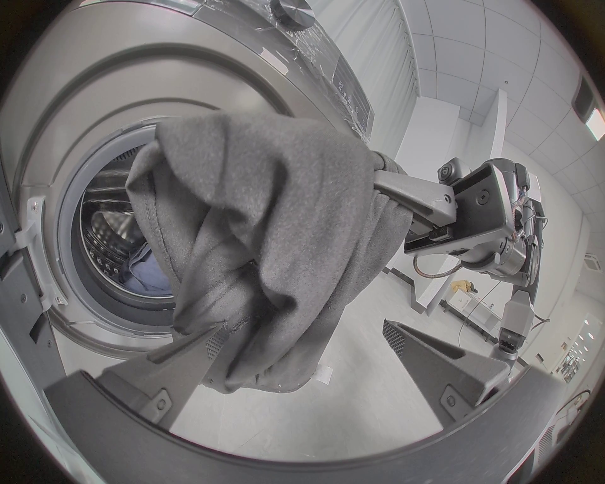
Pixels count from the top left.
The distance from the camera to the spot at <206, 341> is 7 centimetres.
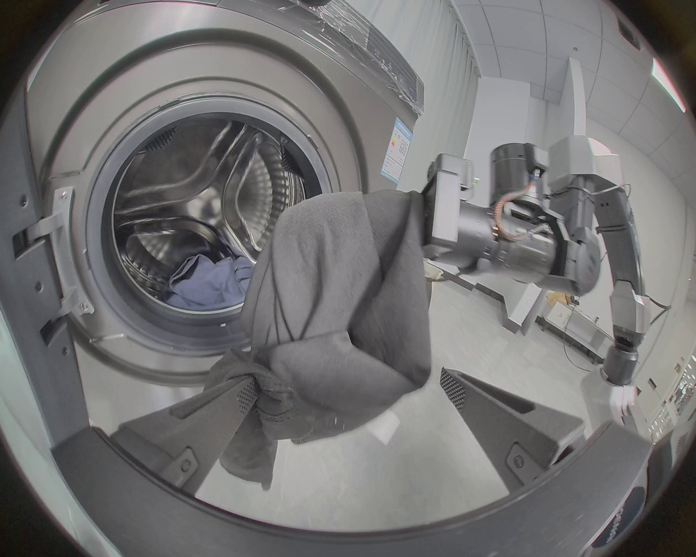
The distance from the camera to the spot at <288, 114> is 17 centimetres.
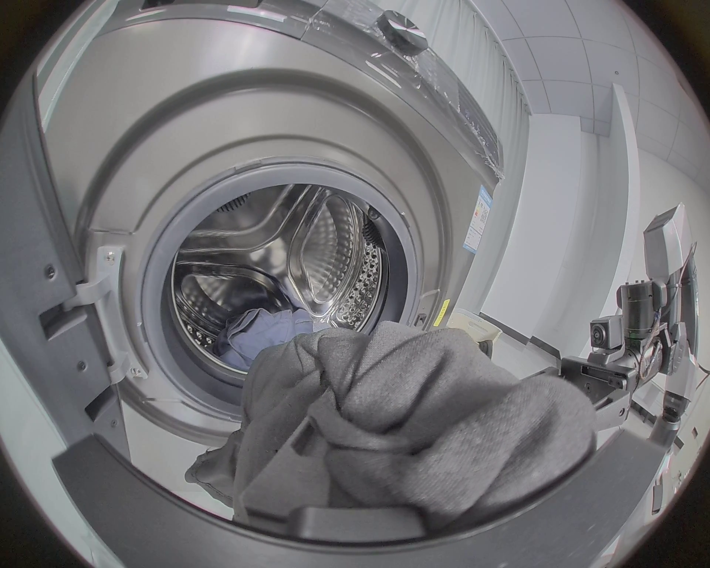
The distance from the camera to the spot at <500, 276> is 194 centimetres.
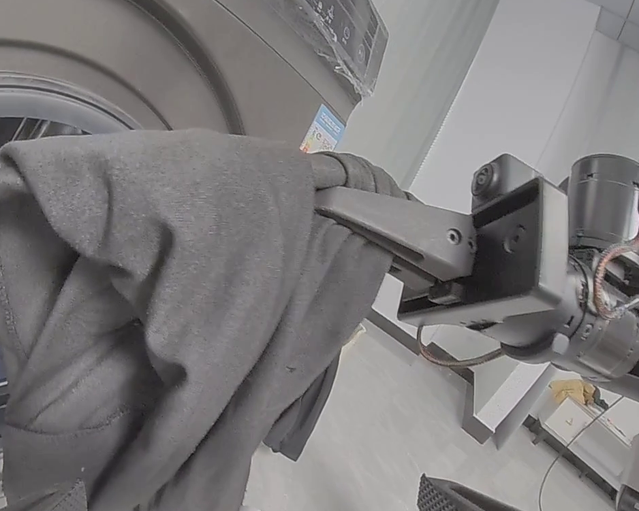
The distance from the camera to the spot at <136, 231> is 9 centimetres.
